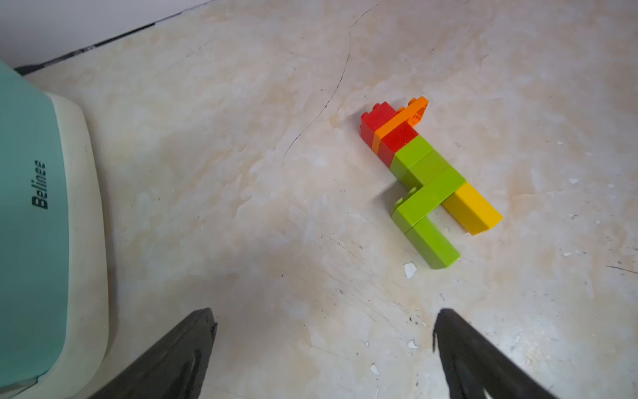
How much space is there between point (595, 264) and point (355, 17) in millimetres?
381

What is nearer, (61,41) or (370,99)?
(370,99)

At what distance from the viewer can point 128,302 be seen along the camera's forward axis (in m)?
0.216

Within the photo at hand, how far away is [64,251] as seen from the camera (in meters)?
0.190

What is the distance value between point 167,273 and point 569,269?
1.195 ft

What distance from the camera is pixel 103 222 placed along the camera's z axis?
227mm

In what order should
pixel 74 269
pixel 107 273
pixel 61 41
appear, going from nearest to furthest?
pixel 74 269, pixel 107 273, pixel 61 41

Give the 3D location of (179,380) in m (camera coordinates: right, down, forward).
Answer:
(-0.047, 0.056, 0.083)

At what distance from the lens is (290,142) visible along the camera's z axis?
10.55 inches

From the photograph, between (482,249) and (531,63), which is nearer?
(482,249)

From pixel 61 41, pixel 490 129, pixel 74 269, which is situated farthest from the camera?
pixel 61 41

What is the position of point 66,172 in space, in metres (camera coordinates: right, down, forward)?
(-0.229, -0.023, 0.217)

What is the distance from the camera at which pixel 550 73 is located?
29.5 cm

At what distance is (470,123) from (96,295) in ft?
1.290

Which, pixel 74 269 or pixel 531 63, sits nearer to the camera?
pixel 74 269

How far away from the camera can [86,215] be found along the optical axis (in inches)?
8.42

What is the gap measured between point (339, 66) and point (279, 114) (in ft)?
0.335

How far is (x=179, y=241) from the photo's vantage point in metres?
0.233

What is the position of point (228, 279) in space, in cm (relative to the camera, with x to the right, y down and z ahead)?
(-8.2, 6.7, 22.1)

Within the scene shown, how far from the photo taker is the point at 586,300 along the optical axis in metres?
0.209

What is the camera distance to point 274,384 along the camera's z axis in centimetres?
19.4

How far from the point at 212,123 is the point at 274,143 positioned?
0.260ft
